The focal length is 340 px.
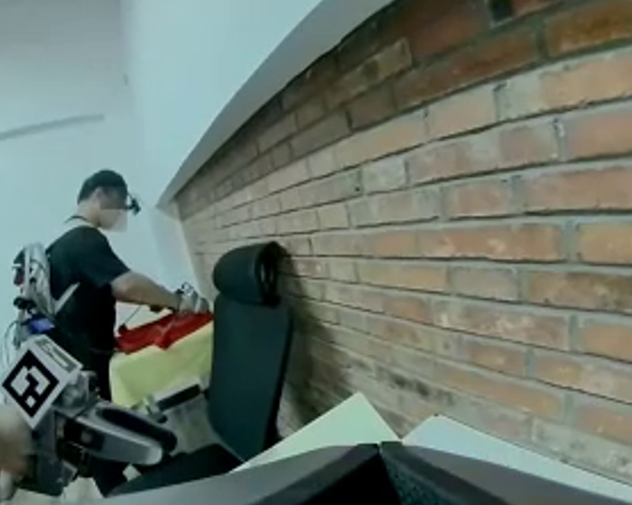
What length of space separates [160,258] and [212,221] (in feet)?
3.052

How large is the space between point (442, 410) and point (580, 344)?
1.064ft

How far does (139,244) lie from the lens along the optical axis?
227.6cm

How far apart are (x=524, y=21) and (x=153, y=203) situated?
7.526ft

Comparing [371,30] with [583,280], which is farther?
[371,30]

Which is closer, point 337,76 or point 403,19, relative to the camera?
point 403,19

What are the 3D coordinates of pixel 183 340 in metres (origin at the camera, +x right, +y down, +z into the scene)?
(-0.582, 0.369, 1.452)

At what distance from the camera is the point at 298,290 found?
38.62 inches

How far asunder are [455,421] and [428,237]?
0.349 metres

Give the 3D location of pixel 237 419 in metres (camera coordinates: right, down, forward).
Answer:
(-0.249, 0.498, 0.978)

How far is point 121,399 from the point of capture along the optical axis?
130.2 centimetres

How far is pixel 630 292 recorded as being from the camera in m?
0.275

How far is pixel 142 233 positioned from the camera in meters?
2.277

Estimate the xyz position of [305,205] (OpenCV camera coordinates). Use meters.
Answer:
(-0.026, -0.112, 0.834)

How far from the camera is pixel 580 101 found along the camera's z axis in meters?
0.285

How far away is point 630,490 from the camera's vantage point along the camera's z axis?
275 millimetres

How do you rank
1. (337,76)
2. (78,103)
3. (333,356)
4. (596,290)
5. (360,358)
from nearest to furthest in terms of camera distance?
1. (596,290)
2. (337,76)
3. (360,358)
4. (333,356)
5. (78,103)

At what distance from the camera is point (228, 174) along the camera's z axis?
126.1 centimetres

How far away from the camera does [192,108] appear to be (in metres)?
0.963

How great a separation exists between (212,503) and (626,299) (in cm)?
42.0

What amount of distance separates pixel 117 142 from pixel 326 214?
212.1 centimetres

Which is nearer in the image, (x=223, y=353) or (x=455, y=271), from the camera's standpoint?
(x=455, y=271)

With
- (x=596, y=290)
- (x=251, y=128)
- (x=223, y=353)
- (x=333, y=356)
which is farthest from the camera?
(x=223, y=353)
